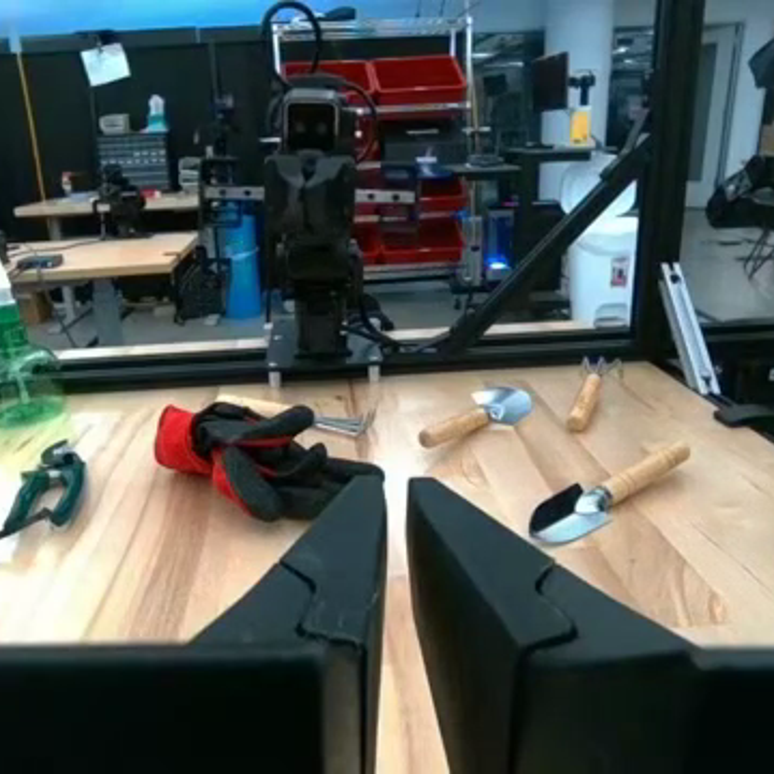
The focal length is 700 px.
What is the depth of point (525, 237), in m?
4.068
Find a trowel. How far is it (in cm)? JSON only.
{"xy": [504, 400], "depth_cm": 64.4}
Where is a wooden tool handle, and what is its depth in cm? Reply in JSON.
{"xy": [579, 418], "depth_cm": 60.1}
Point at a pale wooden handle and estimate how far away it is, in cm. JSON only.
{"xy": [646, 471], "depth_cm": 48.9}
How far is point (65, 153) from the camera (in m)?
4.640
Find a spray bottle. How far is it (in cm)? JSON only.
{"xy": [16, 388], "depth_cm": 66.9}
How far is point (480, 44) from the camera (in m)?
4.327
